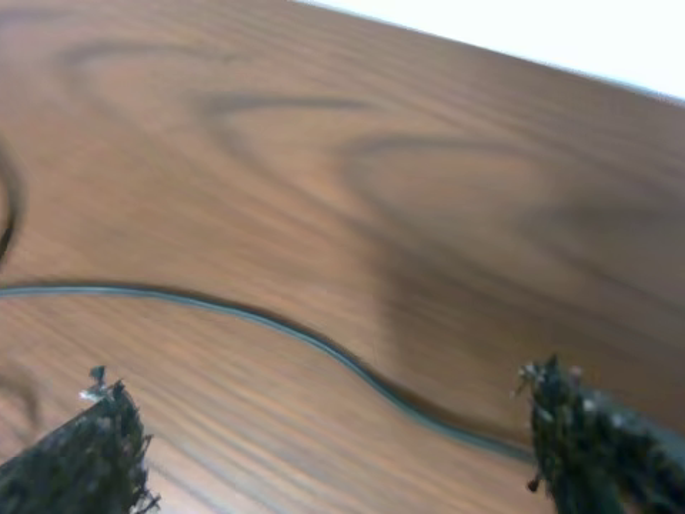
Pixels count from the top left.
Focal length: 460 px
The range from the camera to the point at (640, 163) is 0.25 metres.
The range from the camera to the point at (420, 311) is 0.23 metres.
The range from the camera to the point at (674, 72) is 0.25 metres.
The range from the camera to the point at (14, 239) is 0.25 metres.
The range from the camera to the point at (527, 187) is 0.25 metres.
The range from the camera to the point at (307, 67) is 0.28 metres.
